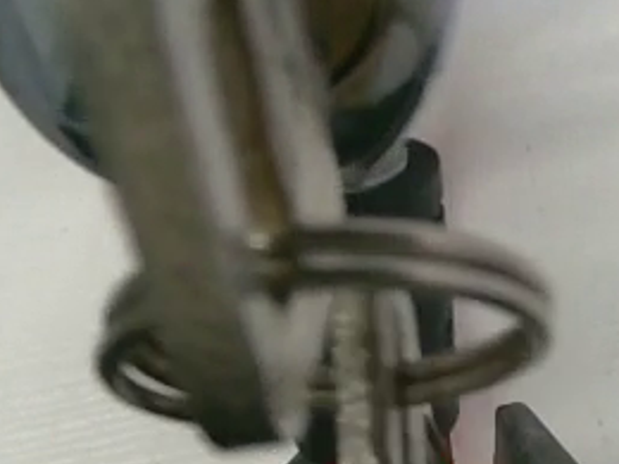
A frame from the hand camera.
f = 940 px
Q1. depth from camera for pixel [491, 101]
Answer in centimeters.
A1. 29 cm

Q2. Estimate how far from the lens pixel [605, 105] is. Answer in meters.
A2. 0.28 m

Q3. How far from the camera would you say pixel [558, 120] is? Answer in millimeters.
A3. 285 mm

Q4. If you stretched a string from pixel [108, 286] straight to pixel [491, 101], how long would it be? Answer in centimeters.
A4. 13 cm

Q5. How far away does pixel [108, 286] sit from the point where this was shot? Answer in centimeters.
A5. 28 cm

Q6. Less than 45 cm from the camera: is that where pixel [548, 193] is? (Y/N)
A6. Y

